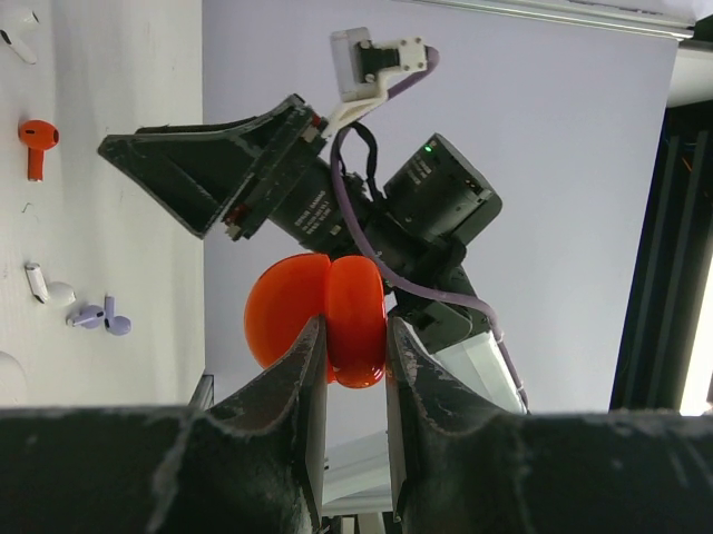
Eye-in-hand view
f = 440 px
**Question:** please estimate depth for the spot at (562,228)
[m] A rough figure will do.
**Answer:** 0.92 m

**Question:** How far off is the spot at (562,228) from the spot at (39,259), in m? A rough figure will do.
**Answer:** 0.91 m

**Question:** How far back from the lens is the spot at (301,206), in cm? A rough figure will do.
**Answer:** 28 cm

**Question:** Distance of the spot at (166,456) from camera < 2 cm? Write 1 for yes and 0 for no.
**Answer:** 0

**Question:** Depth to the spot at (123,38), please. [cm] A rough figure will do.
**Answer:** 35 cm

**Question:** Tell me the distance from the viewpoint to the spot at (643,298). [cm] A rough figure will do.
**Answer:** 227 cm

